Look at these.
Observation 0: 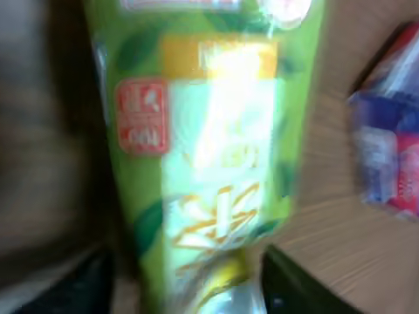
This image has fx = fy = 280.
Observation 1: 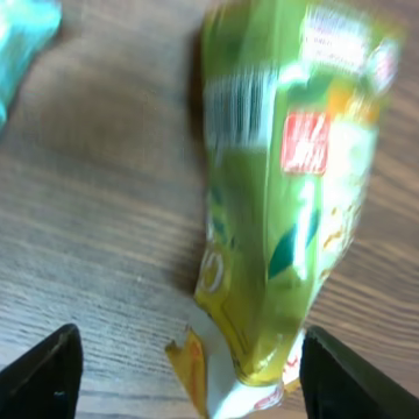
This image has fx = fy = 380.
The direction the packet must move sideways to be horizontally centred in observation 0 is left.
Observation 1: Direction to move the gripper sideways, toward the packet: right.
